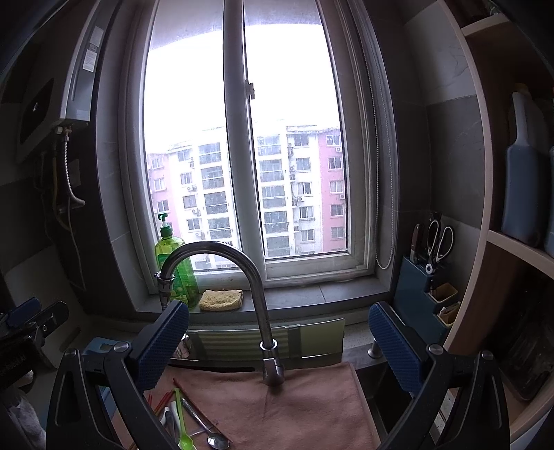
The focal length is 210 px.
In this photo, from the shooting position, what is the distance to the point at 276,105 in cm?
55.3

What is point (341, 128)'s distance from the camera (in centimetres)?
58.8

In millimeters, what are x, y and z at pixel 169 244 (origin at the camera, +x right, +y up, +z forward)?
(-298, -11, 528)

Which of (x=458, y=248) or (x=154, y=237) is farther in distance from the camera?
(x=154, y=237)

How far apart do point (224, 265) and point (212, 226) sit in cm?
13.9

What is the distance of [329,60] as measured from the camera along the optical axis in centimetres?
50.7

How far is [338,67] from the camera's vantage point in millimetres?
500

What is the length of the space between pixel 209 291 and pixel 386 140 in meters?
0.679

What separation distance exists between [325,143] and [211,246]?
492mm

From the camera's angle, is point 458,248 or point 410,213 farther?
point 410,213

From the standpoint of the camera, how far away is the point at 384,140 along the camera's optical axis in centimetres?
49.1

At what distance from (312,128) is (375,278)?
52.2cm

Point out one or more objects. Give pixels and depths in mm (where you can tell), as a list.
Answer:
- bare towel [304,408]: 310 mm
- green spoon [185,440]
- blue utensil holder [415,297]: 446 mm

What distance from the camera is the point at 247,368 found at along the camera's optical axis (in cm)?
45.7

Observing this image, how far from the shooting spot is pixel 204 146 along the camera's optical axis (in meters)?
0.563

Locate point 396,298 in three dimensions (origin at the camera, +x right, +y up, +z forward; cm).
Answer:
(34.8, -17.2, 54.3)

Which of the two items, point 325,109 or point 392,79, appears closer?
point 392,79

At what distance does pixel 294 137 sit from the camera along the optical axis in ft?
1.944
